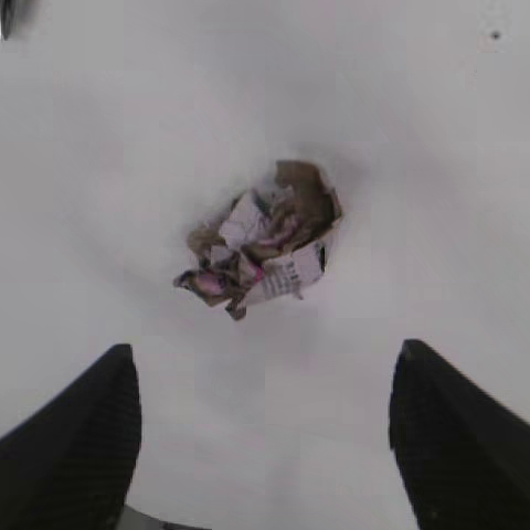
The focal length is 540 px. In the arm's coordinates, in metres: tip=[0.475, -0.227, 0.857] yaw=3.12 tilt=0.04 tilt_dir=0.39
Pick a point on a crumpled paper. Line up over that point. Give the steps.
Crumpled paper: at (263, 246)
Spot straight below the gripper: (264, 270)
Gap right in the image ≈ 0.000 m
Gap up in the image ≈ 0.007 m
Image right, in the arm's axes = (cos(yaw), sin(yaw)) = (cos(3.12), sin(3.12)) = (-1.000, 0.022)
Image up, in the arm's axes = (-sin(yaw), cos(yaw)) = (-0.022, -1.000)
Move = gap right × image right + gap up × image up = 0.000 × (-1.000, 0.022) + 0.007 × (-0.022, -1.000) = (0.000, -0.007) m
Goal = tip + move = (0.475, -0.227) + (0.000, -0.007) = (0.475, -0.234) m
Distance to move = √(0.000² + (-0.007)²) = 0.007 m
Lined up before the move (within 0.02 m)? 0.007 < 0.02, so yes
